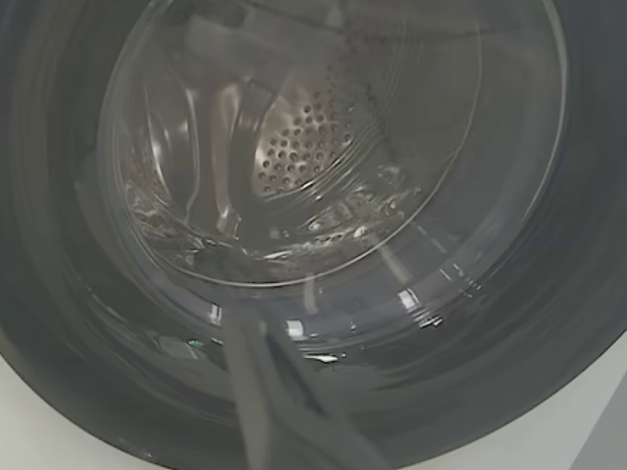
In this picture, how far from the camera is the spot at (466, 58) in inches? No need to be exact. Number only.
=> 18
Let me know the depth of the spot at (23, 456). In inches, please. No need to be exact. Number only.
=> 18
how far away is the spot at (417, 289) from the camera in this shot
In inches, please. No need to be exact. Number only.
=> 20
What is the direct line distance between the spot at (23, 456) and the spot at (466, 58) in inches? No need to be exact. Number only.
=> 15
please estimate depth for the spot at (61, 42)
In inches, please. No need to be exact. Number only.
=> 13
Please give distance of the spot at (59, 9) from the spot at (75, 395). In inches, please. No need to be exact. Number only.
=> 9
